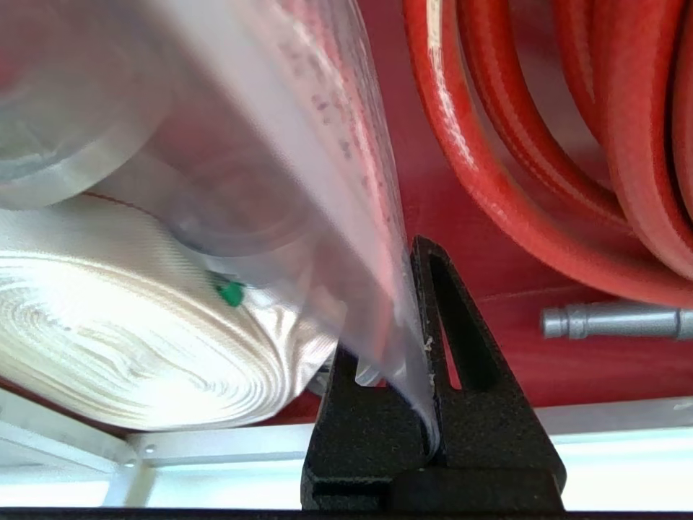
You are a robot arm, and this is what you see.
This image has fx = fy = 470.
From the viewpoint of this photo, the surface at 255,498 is 16.4 inches away.
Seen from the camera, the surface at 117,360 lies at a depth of 14.1 inches.
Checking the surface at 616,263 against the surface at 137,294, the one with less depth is the surface at 616,263.
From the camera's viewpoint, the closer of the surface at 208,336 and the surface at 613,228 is the surface at 613,228.
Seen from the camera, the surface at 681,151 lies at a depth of 6.0 inches.
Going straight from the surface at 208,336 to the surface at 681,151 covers 11.2 inches.
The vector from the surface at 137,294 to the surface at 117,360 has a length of 4.0 inches.
